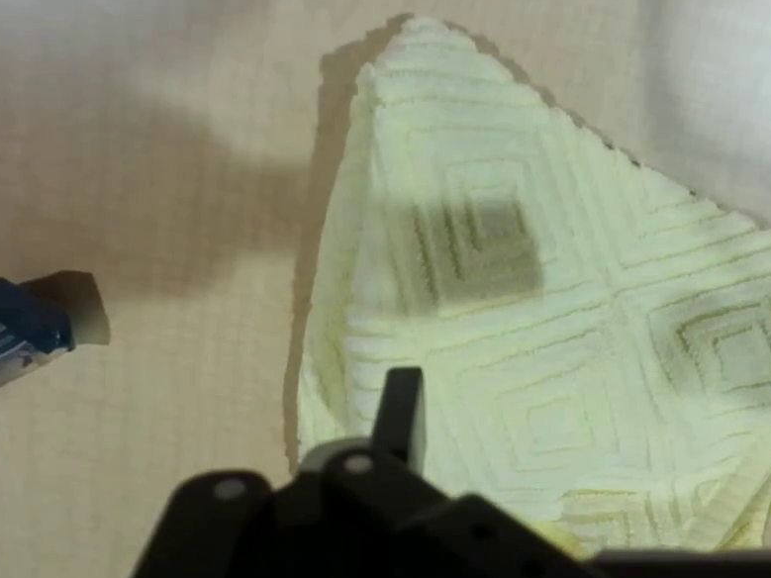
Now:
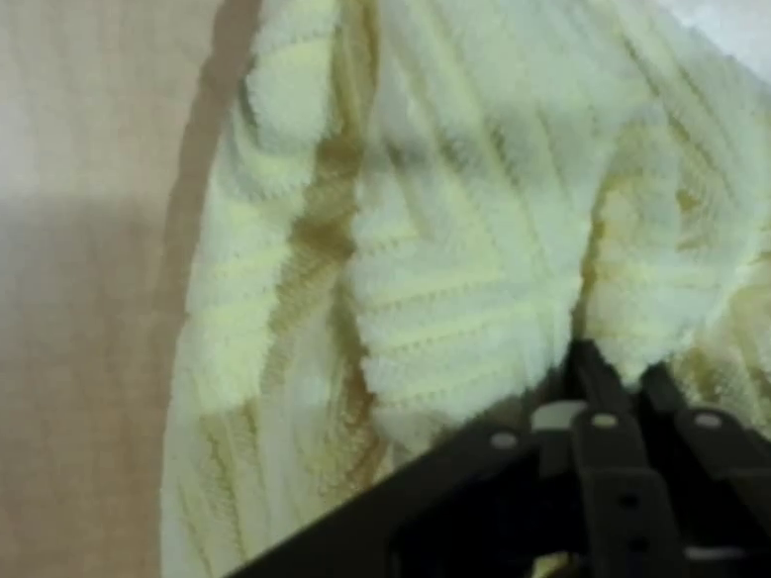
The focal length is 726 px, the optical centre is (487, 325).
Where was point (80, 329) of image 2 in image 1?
[188, 128]
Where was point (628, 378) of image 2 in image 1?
moved
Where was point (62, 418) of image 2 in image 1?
[164, 180]
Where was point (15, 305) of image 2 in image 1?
[154, 101]
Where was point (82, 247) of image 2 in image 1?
[202, 78]
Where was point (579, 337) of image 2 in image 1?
moved
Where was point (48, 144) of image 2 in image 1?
[197, 6]
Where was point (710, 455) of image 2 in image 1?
on the gripper
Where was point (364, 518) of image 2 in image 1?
on the gripper
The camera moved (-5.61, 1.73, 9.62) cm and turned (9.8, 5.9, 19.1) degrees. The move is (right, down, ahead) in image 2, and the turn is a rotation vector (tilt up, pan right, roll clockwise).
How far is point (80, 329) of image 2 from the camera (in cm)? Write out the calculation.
In image 1: (188, 128)
Lens distortion: small
Without the rotation = (188, 128) rotated by (-9.8, -5.9, -19.1) degrees = (75, 371)
Shift in y = 371 − 329 = 42 px
Pixels from centre = 371 − 325 = 46 px
Depth = (focal length × move down − pixels from centre × move ahead) / shift = (726 × 1.73 − 46 × 9.62) / 42 = (1255.98 − 442.52) / 42 = 813.46 / 42 = 19.4 cm
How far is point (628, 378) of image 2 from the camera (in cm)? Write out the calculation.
In image 1: it moved, so can't triangulate
Depth by eye ≈ 15.5 cm
